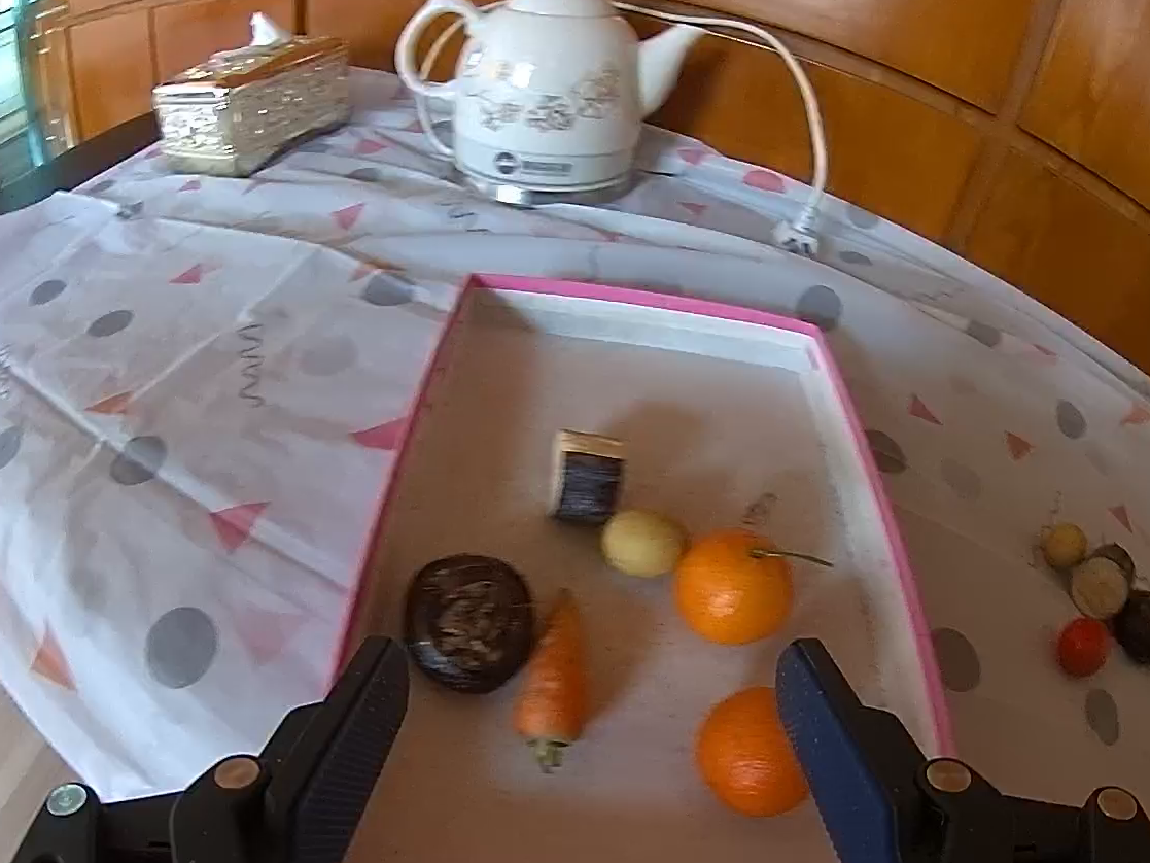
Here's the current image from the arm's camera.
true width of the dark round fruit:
4 cm.
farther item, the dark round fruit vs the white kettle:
The white kettle.
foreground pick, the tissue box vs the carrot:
The carrot.
